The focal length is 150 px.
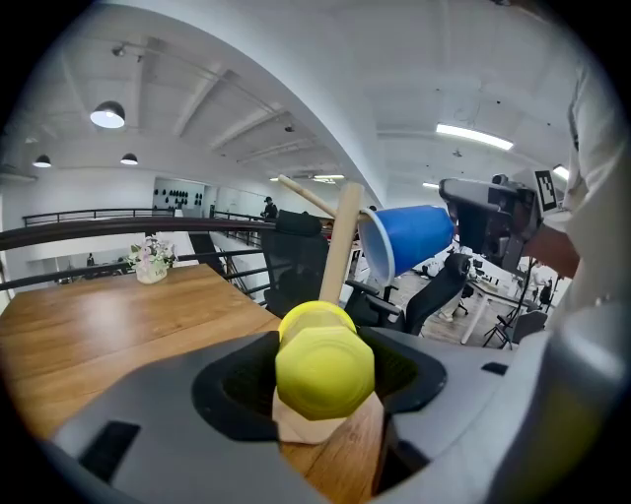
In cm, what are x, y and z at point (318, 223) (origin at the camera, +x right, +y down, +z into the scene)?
(0.3, -23.2, 112.5)

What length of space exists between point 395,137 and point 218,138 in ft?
18.701

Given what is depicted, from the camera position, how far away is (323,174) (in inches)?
220.69

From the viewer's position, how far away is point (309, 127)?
1432 mm

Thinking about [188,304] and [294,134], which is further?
[294,134]

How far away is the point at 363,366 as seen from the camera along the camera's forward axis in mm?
77

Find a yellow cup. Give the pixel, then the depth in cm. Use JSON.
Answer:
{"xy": [322, 360], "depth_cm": 7.6}

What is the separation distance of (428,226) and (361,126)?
3.090 meters

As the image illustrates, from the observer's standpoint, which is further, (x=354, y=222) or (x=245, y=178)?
(x=245, y=178)

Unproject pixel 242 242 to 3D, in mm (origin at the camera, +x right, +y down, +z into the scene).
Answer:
(-2662, -398, 4827)

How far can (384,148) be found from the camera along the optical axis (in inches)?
130.59

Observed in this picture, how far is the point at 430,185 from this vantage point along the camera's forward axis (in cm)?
345.2

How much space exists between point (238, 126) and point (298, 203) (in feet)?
12.891

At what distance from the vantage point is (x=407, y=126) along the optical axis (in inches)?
91.07

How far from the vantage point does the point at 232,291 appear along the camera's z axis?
52.1cm

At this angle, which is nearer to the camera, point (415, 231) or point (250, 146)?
point (415, 231)

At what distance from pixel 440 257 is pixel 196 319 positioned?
5.910 meters

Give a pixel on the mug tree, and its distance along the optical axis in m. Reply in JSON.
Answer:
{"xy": [340, 247], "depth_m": 0.136}

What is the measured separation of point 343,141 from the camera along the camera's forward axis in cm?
177.8
